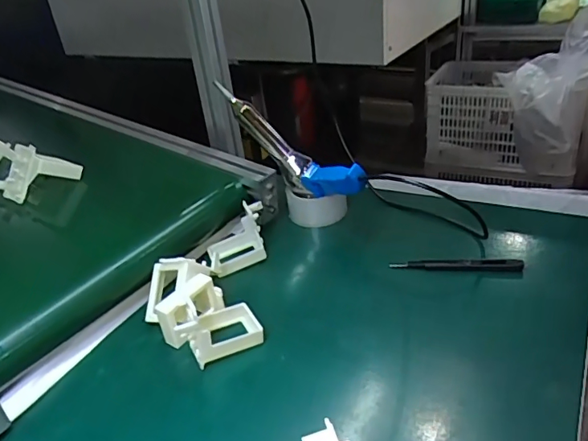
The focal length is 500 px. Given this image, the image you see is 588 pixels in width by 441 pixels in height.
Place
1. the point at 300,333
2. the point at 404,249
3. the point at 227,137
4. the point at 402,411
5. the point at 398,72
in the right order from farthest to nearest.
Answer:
the point at 398,72, the point at 227,137, the point at 404,249, the point at 300,333, the point at 402,411

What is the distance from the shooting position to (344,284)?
645 millimetres

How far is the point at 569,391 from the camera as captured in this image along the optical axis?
1.521 feet

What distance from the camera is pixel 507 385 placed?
18.84 inches

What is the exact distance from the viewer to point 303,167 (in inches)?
29.37

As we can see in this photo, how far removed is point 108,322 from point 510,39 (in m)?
1.637

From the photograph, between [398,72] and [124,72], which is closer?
[124,72]

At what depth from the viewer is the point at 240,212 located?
71.9 centimetres

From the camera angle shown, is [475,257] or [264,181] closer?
[475,257]

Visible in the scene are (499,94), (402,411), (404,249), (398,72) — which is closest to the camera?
(402,411)

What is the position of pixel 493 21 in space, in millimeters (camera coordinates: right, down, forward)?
(667, -664, 1672)

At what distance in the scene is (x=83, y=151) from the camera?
1364mm

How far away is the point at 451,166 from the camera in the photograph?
5.822 feet

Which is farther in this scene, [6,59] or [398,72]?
[398,72]

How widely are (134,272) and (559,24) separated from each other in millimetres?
1870

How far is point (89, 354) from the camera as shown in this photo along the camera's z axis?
22.76 inches

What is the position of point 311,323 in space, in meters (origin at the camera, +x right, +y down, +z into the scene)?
(0.021, 0.123, 0.601)

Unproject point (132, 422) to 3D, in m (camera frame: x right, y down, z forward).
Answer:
(-0.164, 0.205, 0.508)

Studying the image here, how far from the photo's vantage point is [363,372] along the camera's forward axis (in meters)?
0.518

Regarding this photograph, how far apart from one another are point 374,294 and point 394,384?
152 mm

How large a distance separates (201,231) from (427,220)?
12.84 inches

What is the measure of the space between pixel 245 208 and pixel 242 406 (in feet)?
0.911

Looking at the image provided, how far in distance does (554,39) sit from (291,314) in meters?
1.718
